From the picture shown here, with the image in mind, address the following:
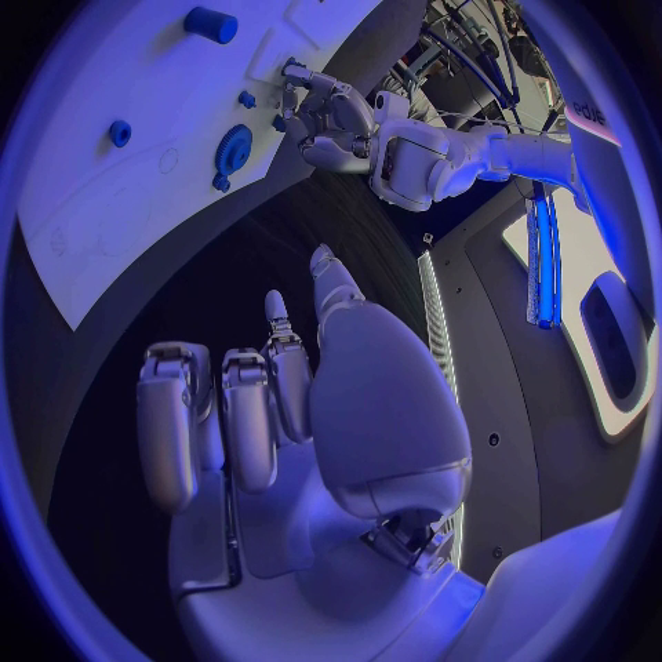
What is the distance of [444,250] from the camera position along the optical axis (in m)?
2.231

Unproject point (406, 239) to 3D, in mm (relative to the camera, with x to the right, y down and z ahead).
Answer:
(1166, -1068, 2434)

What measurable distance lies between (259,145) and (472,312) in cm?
203.1

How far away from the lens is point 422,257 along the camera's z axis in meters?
2.497

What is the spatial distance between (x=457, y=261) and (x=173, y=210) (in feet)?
8.682

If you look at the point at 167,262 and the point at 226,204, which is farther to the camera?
the point at 226,204

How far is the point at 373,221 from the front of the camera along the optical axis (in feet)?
5.989

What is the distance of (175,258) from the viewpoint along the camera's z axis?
245 millimetres

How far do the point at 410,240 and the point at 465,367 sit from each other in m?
1.698

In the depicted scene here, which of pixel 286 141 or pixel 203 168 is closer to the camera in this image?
pixel 203 168

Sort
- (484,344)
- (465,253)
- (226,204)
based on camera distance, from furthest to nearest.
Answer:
(465,253) > (484,344) > (226,204)

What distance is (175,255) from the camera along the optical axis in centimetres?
24.0

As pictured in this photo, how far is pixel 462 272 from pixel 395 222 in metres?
1.075

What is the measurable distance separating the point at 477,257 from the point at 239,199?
243.3cm

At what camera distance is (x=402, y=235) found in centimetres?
241.9

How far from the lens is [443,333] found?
171.7cm

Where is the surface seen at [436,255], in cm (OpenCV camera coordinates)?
(160.2, -87.2, 233.3)

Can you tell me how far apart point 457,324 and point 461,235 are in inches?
48.32

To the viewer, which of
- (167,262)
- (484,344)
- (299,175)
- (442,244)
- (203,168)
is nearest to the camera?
(203,168)

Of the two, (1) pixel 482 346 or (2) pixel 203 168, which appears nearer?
(2) pixel 203 168

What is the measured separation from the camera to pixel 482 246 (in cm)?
168.0

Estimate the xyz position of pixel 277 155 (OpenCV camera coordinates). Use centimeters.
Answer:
(-10.9, -31.9, 34.1)

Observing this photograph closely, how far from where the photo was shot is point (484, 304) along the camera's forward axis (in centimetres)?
141.9
